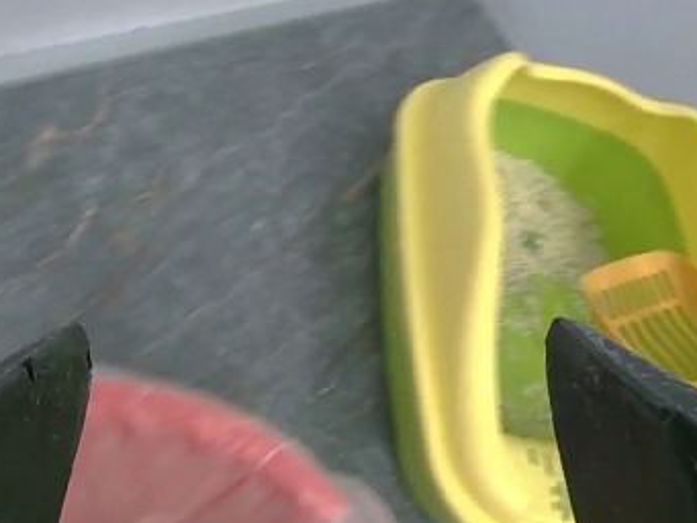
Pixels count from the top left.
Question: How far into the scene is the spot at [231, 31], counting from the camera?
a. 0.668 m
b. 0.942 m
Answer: a. 0.668 m

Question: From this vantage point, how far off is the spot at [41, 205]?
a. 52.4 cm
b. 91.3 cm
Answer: a. 52.4 cm

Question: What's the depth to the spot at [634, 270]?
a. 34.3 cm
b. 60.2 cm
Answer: b. 60.2 cm

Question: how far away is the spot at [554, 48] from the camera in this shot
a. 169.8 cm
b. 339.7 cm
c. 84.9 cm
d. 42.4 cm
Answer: c. 84.9 cm

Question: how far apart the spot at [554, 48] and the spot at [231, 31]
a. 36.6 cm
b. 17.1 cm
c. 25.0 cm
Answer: a. 36.6 cm

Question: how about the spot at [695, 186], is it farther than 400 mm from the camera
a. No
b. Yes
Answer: b. Yes

